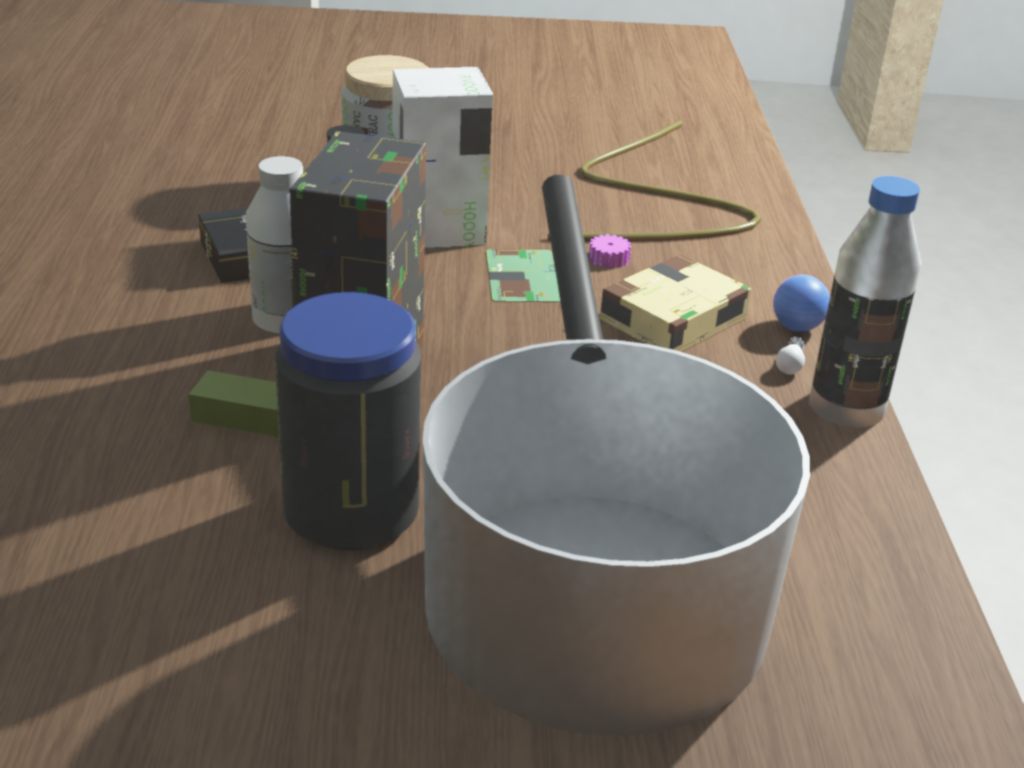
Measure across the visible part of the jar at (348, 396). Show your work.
True size ≈ 14.8 cm
Opposite edges: (348, 293), (348, 549)
Apparent size = 549 - 293 = 256 px
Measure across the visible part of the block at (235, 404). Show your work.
True size ≈ 3.6 cm
Opposite edges: (231, 428), (240, 376)
Apparent size = √((240 - 231)² + (428 - 376)²) = 53 px
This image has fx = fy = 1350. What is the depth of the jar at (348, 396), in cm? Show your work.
Distance = focal length · true size / apparent size = 1350 · 14.8 / 256 = 78.0 cm
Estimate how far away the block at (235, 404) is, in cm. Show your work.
Distance = focal length · true size / apparent size = 1350 · 3.6 / 53 = 91.7 cm
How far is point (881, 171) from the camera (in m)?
3.441
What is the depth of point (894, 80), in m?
3.440
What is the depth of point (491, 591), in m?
0.656
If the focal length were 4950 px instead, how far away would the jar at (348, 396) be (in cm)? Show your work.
Distance = focal length · true size / apparent size = 4950 · 14.8 / 256 = 286.2 cm
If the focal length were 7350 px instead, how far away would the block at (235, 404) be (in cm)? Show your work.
Distance = focal length · true size / apparent size = 7350 · 3.6 / 53 = 499.2 cm
